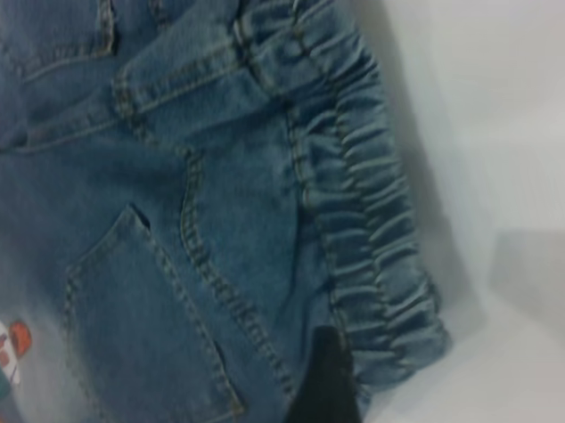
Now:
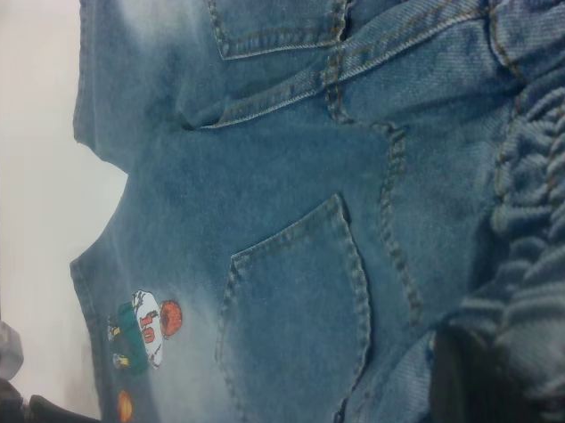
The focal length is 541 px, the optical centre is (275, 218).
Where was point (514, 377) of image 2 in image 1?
on the gripper
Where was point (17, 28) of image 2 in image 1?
out of view
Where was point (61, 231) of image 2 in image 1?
out of view
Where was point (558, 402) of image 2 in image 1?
on the gripper
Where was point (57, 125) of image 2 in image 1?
out of view
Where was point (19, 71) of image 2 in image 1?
out of view
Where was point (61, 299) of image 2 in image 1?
out of view
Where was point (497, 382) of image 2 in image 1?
on the gripper
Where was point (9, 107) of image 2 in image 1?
out of view
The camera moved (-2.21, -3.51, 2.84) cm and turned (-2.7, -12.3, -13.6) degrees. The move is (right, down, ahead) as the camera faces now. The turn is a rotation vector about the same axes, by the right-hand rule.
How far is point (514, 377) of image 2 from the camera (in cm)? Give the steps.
In image 1: it moves with the camera, so can't triangulate
Depth ~ 10.2 cm
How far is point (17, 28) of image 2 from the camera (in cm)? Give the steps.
In image 1: out of view, so can't triangulate
Depth ~ 74.3 cm
